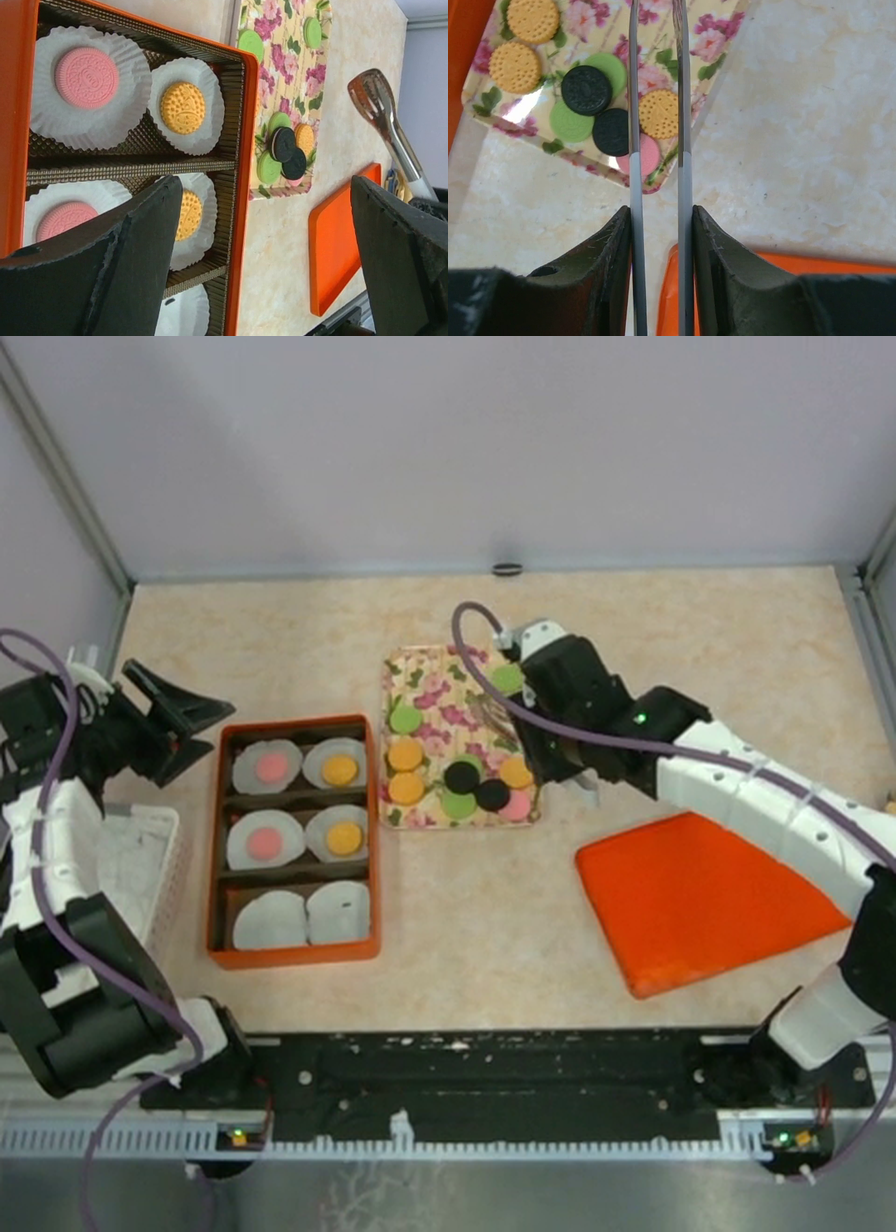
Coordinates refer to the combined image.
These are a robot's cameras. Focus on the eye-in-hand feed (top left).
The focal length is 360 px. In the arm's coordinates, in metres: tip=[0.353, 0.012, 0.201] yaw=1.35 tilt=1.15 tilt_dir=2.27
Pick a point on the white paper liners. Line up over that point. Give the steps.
White paper liners: at (44, 70)
Where the gripper would land: (73, 157)
Gap right in the picture ≈ -0.013 m
Gap up in the picture ≈ 0.058 m
Picture right, in the arm's axes = (cos(yaw), sin(yaw)) = (cos(1.35), sin(1.35)) = (0.219, 0.976)
Picture up, in the arm's axes = (-sin(yaw), cos(yaw)) = (-0.976, 0.219)
Move = gap right * picture right + gap up * picture up = -0.013 * (0.219, 0.976) + 0.058 * (-0.976, 0.219) = (-0.059, 0.000) m
New position = tip + move = (0.353, 0.012) + (-0.059, 0.000) = (0.294, 0.012) m
Distance to move = sqrt((-0.059)^2 + 0.000^2) = 0.059 m
Already lined up (within 0.02 m)? 0.059 >= 0.02, so no
